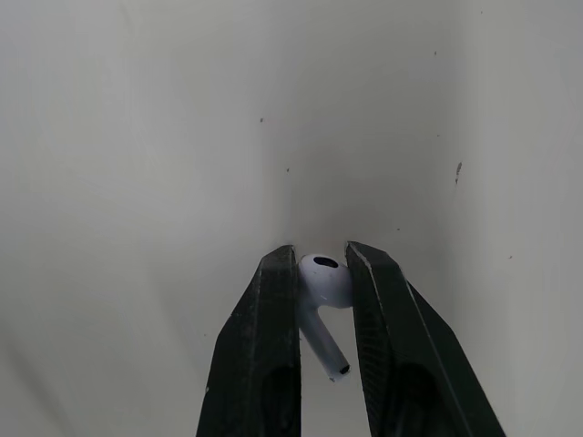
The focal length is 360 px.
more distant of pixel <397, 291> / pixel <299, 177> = pixel <299, 177>
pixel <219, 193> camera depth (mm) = 103
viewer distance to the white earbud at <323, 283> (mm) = 89
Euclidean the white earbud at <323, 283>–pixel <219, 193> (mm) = 40
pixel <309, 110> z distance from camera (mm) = 97
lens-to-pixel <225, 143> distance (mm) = 98
